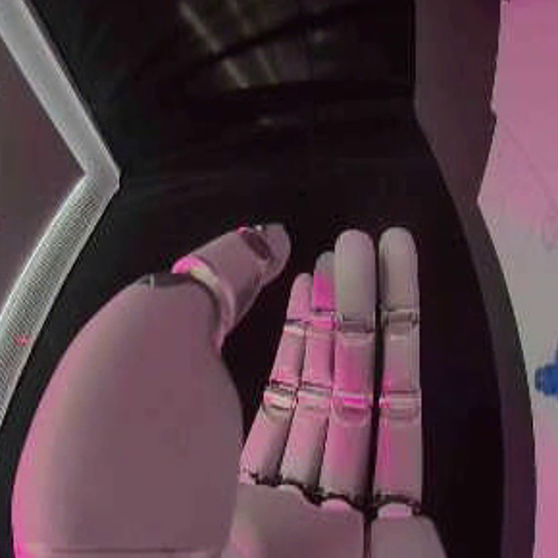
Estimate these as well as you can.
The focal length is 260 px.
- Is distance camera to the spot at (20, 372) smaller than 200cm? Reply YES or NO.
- YES
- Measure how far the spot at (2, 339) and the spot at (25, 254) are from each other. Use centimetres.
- They're about 43.5cm apart.
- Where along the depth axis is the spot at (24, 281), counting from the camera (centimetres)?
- The camera is 102.3cm from the spot at (24, 281).
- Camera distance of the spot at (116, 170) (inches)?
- Somewhere near 63.8in.
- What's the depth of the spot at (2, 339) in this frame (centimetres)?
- I'd estimate 86.5cm.
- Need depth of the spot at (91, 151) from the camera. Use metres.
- Depth: 1.444m.
